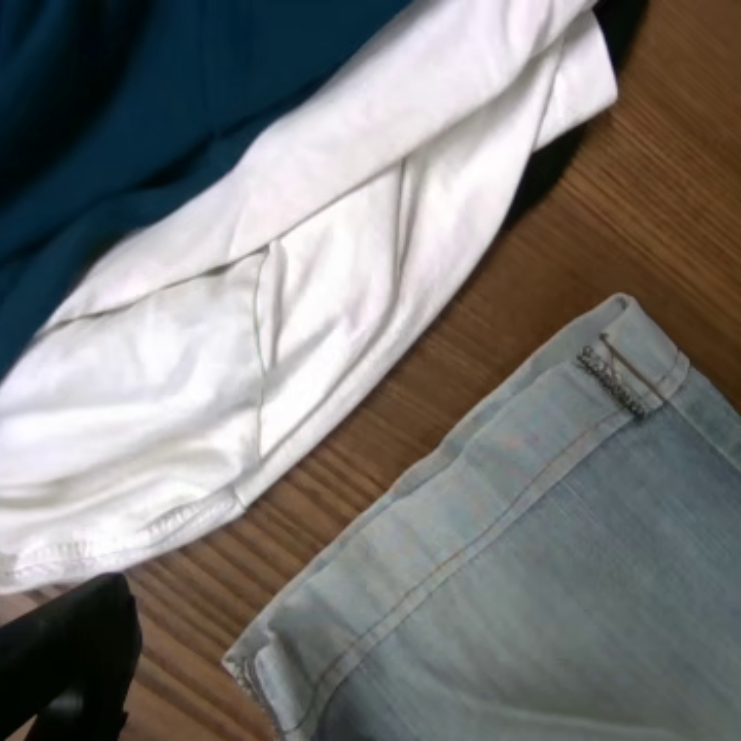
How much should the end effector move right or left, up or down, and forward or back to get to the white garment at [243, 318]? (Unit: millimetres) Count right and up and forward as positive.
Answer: [-65, 0, 112]
